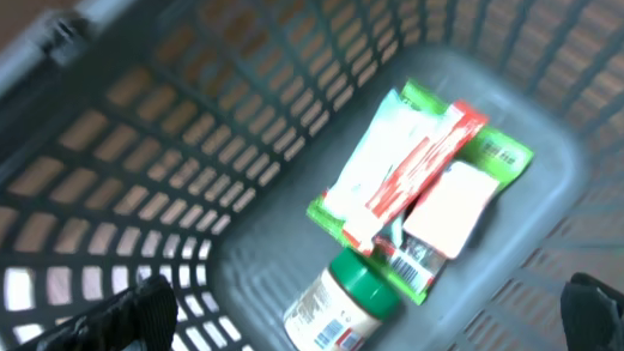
Operator: Euclidean distance, fingertips → the green lid in centimeters? Number only.
Robot: 22.7
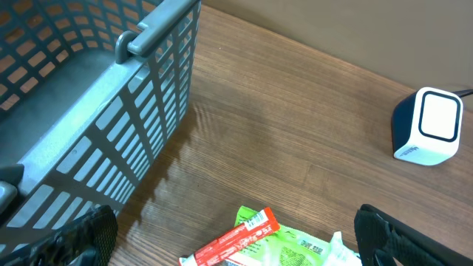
Operator: Euclidean distance, fingertips → the red-white packet in centimeters? Number only.
Robot: 26.3
